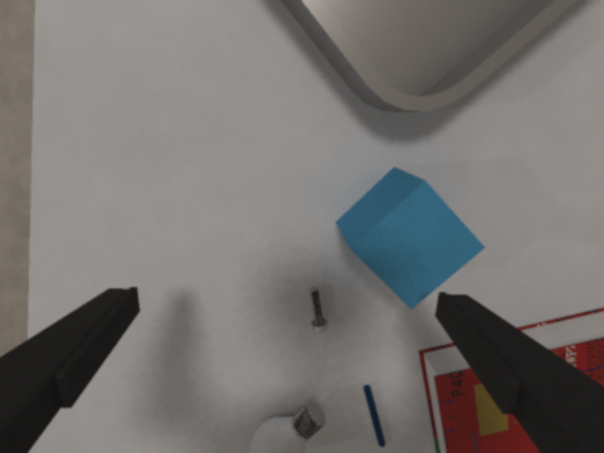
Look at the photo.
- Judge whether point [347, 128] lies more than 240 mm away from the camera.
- No
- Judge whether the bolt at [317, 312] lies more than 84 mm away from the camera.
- Yes
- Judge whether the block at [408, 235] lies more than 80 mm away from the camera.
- Yes
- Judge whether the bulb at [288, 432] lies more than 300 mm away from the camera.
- No
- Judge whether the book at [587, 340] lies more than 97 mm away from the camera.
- Yes
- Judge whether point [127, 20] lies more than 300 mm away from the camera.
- No
